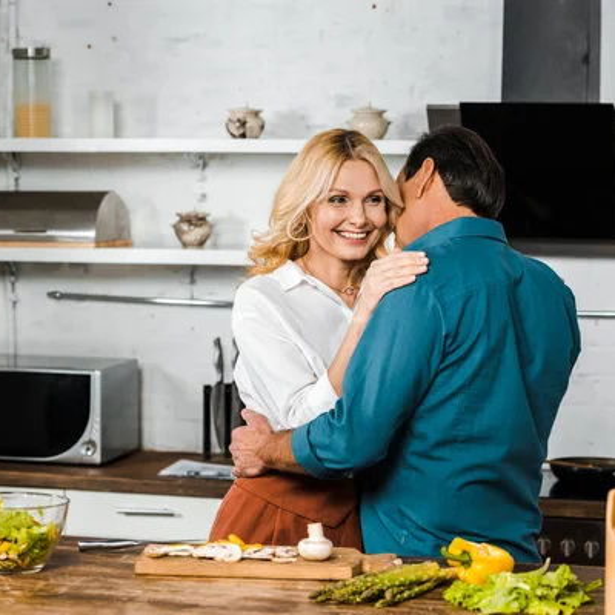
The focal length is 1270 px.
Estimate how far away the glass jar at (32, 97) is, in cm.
443.8
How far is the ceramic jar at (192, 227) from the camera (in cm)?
430.1
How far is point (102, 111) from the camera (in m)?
4.41
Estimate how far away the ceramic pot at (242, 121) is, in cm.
422.7
